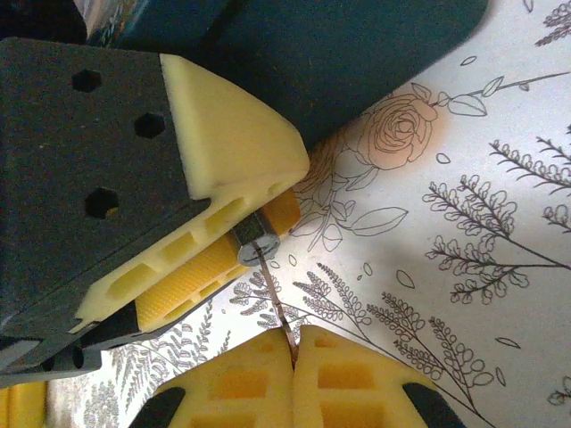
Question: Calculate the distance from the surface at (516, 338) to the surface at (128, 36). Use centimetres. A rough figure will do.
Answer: 11 cm

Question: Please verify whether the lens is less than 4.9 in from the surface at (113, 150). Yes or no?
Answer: Yes

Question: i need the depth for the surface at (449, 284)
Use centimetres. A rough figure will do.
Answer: 9 cm

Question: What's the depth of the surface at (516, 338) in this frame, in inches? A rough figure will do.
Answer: 3 in

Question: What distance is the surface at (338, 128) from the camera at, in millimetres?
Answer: 128 mm

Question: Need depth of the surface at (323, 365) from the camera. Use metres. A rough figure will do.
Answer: 0.07 m

